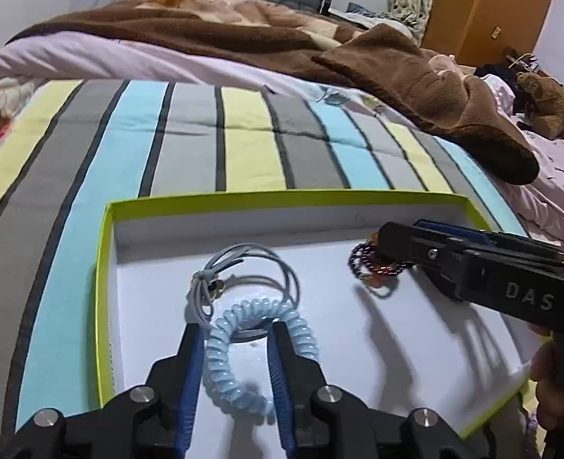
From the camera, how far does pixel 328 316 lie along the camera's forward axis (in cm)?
16.8

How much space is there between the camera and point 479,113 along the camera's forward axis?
1.659ft

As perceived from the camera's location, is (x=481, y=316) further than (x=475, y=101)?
No

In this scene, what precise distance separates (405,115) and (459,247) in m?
0.493

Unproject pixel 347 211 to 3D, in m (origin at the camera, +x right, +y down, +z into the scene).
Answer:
(0.043, -0.012, 0.208)

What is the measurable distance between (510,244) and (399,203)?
87 mm

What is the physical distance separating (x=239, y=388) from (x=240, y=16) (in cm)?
100.5

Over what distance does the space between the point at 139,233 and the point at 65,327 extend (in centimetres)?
6.3

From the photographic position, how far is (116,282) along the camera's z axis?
146 mm

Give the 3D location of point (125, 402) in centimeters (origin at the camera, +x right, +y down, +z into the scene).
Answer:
(-3.8, 4.3, 6.5)

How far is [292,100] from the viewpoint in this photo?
1.146 feet

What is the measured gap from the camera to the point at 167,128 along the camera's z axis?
252mm

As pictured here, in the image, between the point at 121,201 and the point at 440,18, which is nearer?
the point at 121,201

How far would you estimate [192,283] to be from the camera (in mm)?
149

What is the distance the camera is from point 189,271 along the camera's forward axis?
0.536 feet

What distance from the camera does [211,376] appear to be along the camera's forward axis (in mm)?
124

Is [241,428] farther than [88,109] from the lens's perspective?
No
